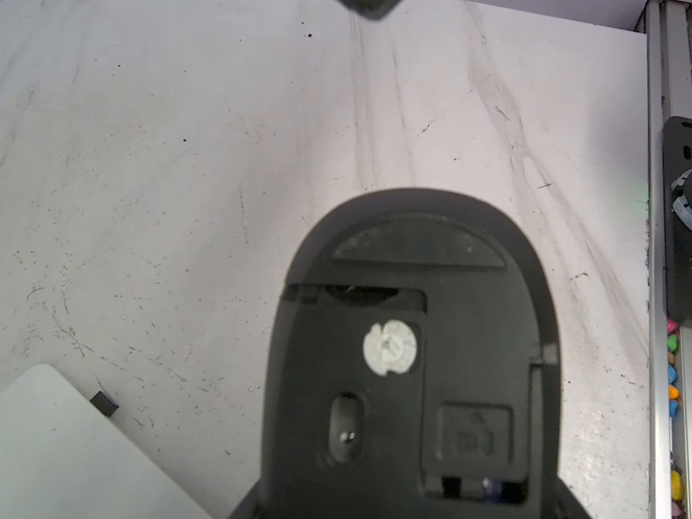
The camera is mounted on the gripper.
Give me the depth of the spot at pixel [352, 493]. A rough figure will do. Don't use digits.
Eight centimetres.
How far into the scene is the point @ [103, 404], counting from the camera? A rough figure will do. Don't use digits.
Twenty-six centimetres.
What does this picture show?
The underside of a black computer mouse is seen close up at the gripper, above a scuffed white surface with grey marble-like veins.
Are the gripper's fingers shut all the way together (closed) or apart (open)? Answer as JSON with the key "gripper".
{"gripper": "open"}
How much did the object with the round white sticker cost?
The photo can't tell.
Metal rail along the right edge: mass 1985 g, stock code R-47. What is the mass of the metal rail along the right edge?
1985 g
Looking at this photo, is the spot at pixel [62, 130] farther from the camera than the spot at pixel [174, 429]? Answer yes or no.
Yes.
